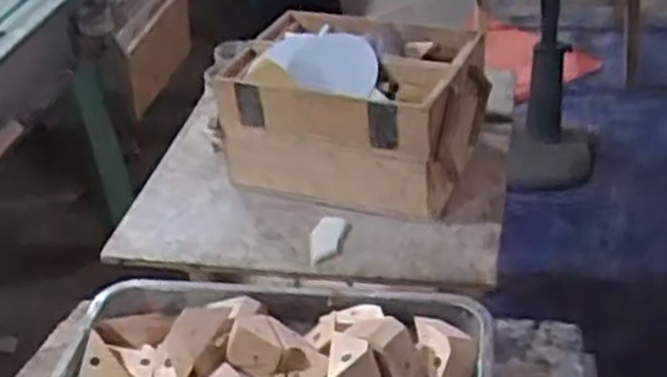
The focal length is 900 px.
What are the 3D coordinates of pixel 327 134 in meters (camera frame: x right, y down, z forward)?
(-0.008, -0.069, 1.155)

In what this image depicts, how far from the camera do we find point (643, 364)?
186.2cm

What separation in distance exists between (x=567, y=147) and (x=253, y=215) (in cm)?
126.9

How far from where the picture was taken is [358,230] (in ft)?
4.016

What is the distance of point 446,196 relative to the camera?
1.221 meters

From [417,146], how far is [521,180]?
1.076 meters

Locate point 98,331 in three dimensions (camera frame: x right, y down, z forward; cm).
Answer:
(-21.8, 13.3, 82.4)

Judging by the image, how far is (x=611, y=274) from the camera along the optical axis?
208.9cm

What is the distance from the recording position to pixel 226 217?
4.124 ft

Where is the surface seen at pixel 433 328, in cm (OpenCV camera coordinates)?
(8.7, 12.2, 77.8)

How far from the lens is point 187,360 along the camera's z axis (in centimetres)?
76.8

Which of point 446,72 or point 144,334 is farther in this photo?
point 446,72

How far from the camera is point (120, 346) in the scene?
2.716 feet

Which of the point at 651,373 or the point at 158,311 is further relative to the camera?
the point at 651,373

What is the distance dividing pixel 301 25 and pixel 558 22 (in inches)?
59.28

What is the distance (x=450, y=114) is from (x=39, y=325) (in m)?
1.218

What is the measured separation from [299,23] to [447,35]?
8.82 inches

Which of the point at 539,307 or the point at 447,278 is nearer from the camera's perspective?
the point at 447,278

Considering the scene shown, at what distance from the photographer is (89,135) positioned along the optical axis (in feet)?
7.375

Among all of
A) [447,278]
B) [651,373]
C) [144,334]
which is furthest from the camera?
[651,373]

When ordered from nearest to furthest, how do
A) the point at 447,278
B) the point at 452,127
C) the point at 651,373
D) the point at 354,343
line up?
the point at 354,343, the point at 447,278, the point at 452,127, the point at 651,373

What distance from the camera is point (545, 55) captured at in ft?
8.594

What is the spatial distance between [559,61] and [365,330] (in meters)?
2.056
